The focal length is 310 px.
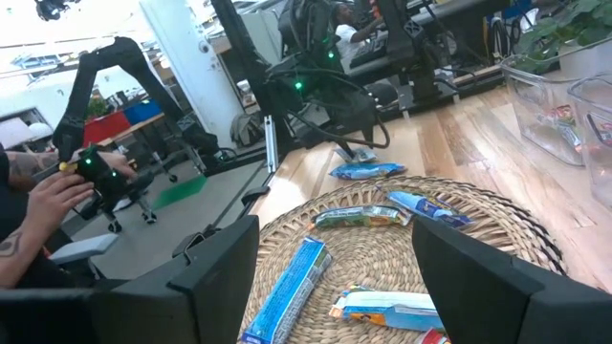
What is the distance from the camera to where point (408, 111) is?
70.1cm

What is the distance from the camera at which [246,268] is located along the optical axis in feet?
0.292

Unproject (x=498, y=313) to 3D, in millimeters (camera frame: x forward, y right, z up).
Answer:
(66, 42, -30)

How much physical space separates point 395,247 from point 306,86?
0.861 ft

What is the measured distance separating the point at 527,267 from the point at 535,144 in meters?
0.437

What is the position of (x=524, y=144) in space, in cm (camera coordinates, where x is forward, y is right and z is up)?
(42.3, 30.1, 3.9)

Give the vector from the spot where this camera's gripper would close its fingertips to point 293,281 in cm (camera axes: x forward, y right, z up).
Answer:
(20.0, -2.3, -8.9)

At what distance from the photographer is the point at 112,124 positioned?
2.323 m

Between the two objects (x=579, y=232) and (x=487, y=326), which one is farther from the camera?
(x=579, y=232)

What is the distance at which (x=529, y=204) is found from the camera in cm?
32.4

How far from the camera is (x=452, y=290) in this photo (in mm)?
82

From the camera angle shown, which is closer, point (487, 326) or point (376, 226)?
point (487, 326)

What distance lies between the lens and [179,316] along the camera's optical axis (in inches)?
2.06

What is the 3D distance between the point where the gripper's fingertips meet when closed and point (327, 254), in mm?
251

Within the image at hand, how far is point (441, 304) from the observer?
0.088 metres

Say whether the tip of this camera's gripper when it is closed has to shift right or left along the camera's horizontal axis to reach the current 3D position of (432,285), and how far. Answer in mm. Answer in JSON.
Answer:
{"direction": "right", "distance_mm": 28}

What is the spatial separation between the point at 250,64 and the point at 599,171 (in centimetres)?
66.2

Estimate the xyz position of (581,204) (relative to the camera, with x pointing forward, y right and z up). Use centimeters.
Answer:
(29.9, 26.9, -3.0)

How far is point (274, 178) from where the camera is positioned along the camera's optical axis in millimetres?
686

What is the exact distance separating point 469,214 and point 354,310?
0.566 ft

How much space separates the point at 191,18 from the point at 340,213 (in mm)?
3626

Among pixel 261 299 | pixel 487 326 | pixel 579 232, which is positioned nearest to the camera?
pixel 487 326

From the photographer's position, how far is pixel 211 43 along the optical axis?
11.458 feet

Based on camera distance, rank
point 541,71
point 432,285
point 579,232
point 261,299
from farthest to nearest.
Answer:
point 541,71
point 261,299
point 579,232
point 432,285

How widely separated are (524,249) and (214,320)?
295mm

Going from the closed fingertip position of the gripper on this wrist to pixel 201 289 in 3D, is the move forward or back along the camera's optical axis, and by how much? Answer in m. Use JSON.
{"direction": "back", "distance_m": 0.048}

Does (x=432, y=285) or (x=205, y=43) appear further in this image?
(x=205, y=43)
